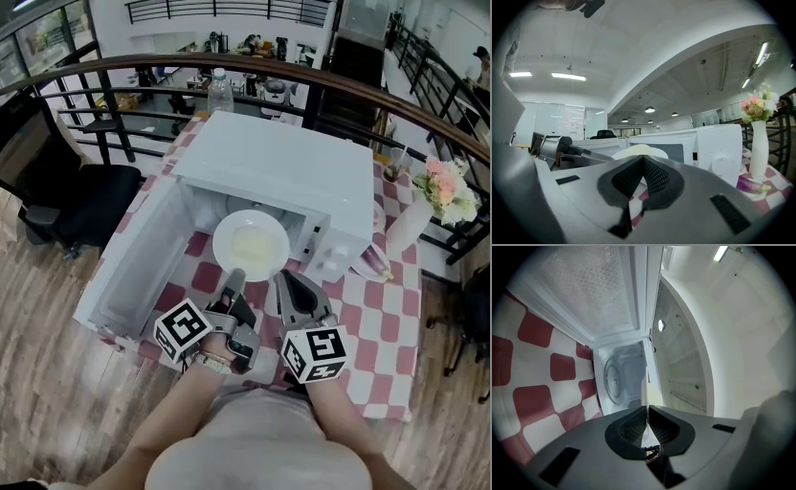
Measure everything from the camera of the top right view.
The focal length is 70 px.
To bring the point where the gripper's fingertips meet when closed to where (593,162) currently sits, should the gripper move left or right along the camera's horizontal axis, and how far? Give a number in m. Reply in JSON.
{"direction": "left", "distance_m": 0.080}

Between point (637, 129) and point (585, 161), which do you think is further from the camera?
point (637, 129)

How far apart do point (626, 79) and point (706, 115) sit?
5.40m

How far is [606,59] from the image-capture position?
6.274ft

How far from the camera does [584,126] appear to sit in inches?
99.14

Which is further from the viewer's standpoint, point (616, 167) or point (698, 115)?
point (698, 115)

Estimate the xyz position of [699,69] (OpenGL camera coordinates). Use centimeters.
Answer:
(215.4, 202.5, -206.1)

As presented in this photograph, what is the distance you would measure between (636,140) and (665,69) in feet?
4.72

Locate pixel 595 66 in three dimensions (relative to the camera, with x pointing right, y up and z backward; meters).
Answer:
(-1.941, 2.132, -2.061)

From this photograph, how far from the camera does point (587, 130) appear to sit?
257.0 centimetres

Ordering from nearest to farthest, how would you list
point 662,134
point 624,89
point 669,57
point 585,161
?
point 585,161 → point 662,134 → point 669,57 → point 624,89

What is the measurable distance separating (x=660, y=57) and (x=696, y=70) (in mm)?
2174

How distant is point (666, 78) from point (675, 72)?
47.6cm

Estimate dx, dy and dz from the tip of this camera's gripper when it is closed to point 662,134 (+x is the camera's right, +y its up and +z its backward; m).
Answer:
(0.066, 0.007, -0.130)

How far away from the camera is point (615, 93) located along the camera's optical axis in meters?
2.73

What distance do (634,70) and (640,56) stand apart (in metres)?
0.43

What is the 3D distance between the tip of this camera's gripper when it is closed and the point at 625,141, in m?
0.29

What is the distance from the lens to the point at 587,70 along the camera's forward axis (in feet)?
6.89

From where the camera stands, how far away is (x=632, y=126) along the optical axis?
5647 millimetres

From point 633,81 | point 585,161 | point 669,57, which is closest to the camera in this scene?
point 585,161

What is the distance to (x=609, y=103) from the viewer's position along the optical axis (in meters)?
3.27

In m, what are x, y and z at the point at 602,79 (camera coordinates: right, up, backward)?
(-1.945, 1.928, -2.764)

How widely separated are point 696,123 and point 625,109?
5.36 metres

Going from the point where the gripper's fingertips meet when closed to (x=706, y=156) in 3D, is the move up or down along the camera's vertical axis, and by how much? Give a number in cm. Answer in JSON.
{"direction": "down", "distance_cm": 2.4}

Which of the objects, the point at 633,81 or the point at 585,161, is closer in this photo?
the point at 585,161

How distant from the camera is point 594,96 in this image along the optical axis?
9.548 ft

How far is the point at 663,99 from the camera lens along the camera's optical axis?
4.27 metres
